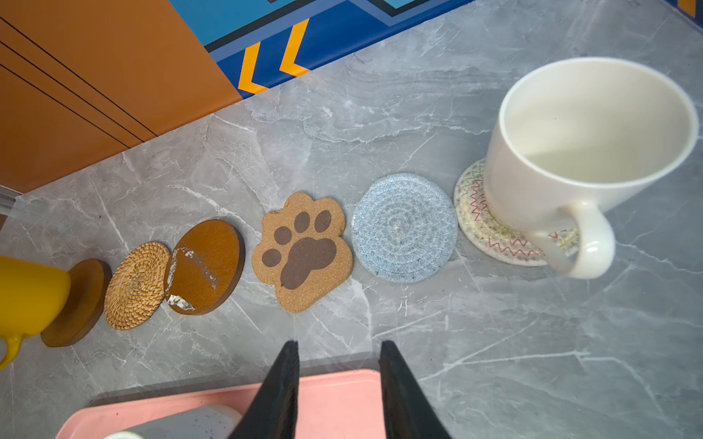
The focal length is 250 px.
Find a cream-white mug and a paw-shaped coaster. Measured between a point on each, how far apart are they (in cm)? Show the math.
Cream-white mug: at (597, 125), depth ≈ 16.2 cm
Paw-shaped coaster: at (301, 258), depth ≈ 26.6 cm
Gap across the image ≈ 23.4 cm
Depth gap = 26.6 - 16.2 = 10.4 cm
Total distance = √(gap across the image² + depth gap²) = √(23.4² + 10.4²) = 25.6 cm
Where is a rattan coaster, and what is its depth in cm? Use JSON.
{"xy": [135, 290], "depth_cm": 32.3}
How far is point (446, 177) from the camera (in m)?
0.259
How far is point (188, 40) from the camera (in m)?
0.367
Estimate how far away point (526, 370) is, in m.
0.182
